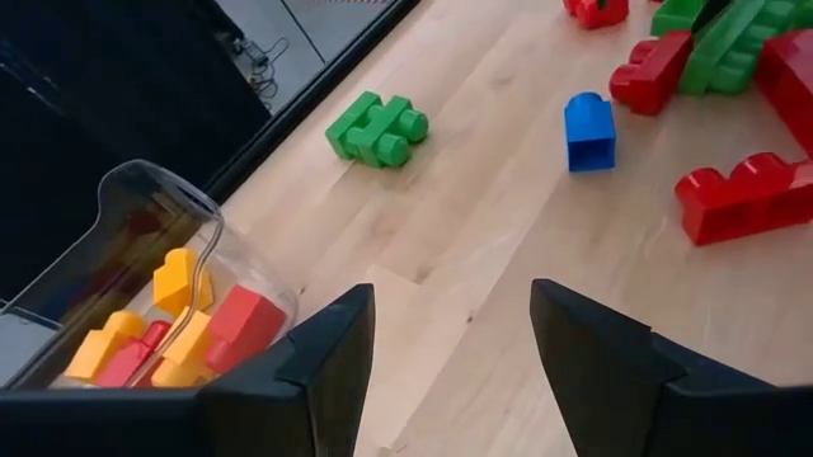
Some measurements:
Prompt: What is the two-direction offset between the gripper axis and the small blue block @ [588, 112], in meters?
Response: It's 0.119m to the right and 0.036m up.

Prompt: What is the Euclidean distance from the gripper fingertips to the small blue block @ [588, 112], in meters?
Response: That's about 0.247m.

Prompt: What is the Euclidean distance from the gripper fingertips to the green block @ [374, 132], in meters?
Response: That's about 0.285m.

